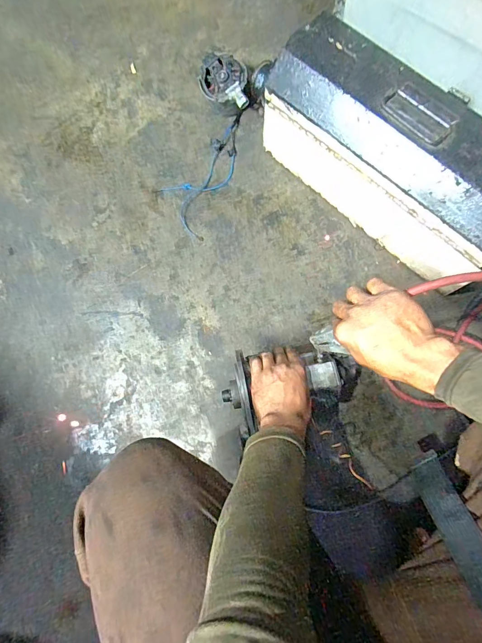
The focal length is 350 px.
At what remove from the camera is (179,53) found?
0.84 m

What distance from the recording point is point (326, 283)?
0.70m

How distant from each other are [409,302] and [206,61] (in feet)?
2.28

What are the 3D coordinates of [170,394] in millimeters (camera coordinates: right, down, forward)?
(-132, 137, 654)

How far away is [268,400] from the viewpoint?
0.47m

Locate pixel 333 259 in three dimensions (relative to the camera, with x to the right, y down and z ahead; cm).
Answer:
(18.6, -12.5, 70.6)

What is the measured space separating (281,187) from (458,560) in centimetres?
66.6

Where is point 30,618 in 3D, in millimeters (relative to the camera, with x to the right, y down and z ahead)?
(-347, 490, 580)

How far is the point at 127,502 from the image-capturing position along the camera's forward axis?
0.30 m

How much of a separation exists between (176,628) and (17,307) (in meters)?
0.65

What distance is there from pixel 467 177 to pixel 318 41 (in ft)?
1.06

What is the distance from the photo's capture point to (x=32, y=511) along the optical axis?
644mm

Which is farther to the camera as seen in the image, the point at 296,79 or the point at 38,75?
the point at 38,75

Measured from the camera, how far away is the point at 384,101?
0.54 m

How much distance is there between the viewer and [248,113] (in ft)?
2.56

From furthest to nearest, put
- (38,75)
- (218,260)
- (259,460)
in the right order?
(38,75) → (218,260) → (259,460)

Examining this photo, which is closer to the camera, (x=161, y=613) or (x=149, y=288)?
(x=161, y=613)

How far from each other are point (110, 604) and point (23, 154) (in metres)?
0.86

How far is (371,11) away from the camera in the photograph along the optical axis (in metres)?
0.59

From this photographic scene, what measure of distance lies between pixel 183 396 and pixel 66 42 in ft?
2.96

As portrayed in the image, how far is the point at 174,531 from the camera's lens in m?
0.30

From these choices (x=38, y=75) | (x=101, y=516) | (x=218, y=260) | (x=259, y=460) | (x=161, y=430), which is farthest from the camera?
(x=38, y=75)

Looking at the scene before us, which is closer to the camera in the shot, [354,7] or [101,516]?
[101,516]
